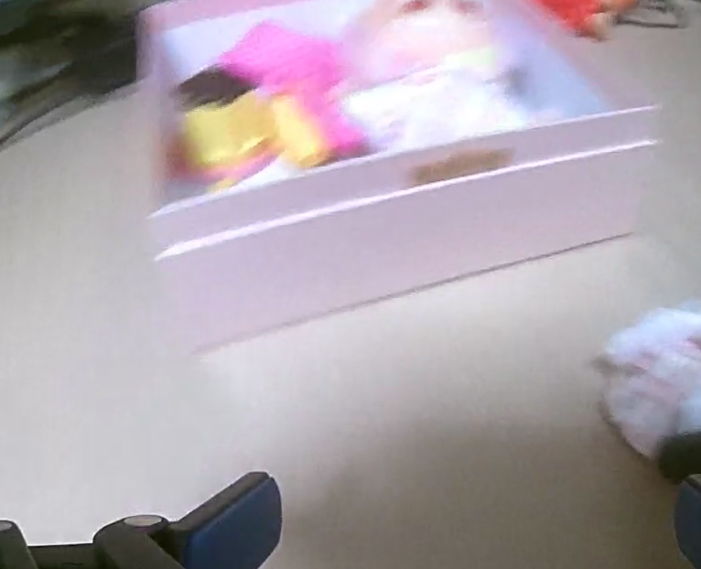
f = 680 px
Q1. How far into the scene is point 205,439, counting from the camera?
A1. 0.234 m

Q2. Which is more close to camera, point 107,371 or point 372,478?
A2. point 372,478

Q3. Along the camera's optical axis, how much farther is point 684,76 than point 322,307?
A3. 0.134 m

